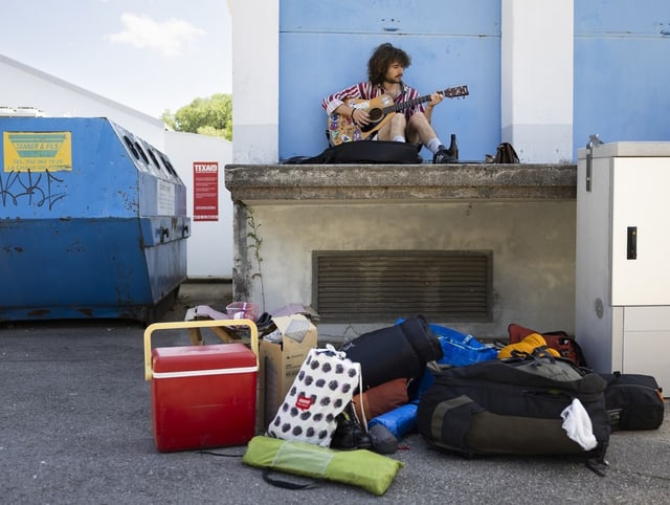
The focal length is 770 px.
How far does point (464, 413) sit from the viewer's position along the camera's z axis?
3.58 meters

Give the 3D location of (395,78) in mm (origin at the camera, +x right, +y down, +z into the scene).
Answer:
(521, -1509, 6688)

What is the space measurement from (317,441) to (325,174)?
8.00 feet

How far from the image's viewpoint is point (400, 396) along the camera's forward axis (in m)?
4.22

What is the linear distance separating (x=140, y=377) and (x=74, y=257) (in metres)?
2.02

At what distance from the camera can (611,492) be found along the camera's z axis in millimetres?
3230

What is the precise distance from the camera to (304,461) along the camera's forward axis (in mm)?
3355

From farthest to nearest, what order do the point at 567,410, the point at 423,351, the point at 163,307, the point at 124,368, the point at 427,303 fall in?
the point at 163,307, the point at 427,303, the point at 124,368, the point at 423,351, the point at 567,410

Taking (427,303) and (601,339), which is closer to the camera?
(601,339)

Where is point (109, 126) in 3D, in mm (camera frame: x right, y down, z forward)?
(-2045, -1144, 7004)

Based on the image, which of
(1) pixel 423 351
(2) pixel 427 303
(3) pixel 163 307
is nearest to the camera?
(1) pixel 423 351

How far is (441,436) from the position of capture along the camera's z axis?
3648mm

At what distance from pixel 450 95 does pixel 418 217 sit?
1.09 meters

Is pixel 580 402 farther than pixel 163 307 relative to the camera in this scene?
No

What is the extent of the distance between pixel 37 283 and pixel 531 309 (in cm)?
453

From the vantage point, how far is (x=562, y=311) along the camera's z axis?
272 inches

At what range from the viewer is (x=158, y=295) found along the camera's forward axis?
7660 millimetres

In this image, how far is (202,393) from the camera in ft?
12.1

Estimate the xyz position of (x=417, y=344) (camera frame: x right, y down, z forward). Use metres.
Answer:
(0.45, 0.51, 4.26)

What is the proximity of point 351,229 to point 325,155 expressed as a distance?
37.8 inches

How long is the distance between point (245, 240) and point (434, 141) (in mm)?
1828

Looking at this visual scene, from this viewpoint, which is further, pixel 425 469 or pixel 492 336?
pixel 492 336

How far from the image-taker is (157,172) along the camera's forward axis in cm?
820
